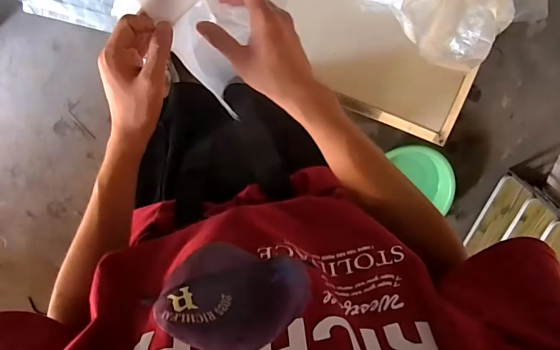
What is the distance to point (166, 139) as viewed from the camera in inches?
23.00

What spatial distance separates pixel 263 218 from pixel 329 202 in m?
0.066

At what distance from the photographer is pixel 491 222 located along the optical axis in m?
1.471

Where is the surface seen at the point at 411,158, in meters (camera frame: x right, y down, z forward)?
(0.444, -0.054, 1.434)

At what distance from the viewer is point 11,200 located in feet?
4.452

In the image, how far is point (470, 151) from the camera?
146.6cm

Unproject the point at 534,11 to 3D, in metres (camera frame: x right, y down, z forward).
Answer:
(0.434, -0.270, 0.614)

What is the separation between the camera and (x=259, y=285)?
296 millimetres

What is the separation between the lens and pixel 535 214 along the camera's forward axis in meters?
1.305

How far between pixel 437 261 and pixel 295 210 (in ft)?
0.487

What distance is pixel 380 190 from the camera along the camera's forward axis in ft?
1.342

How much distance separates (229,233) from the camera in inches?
13.96

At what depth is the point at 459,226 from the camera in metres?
1.516

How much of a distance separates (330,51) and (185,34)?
305mm

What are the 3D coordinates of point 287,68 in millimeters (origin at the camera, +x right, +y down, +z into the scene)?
(8, -103, 416)
